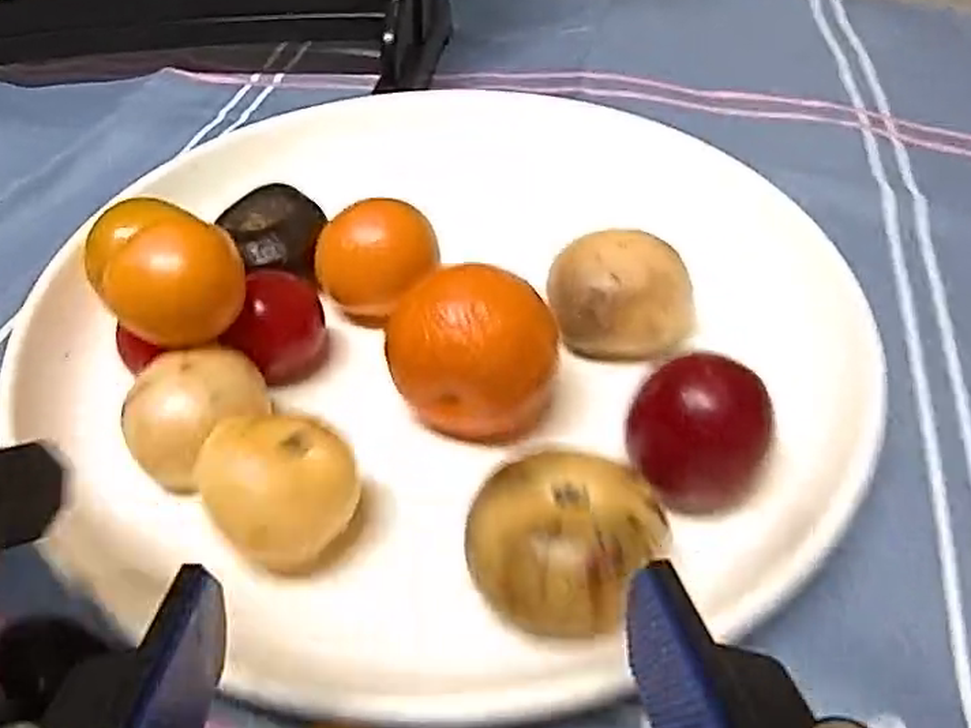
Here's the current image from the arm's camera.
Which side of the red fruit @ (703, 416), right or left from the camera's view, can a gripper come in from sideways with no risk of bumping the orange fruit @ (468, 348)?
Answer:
right
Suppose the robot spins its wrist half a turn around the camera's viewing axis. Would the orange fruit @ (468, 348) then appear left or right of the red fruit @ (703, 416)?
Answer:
right
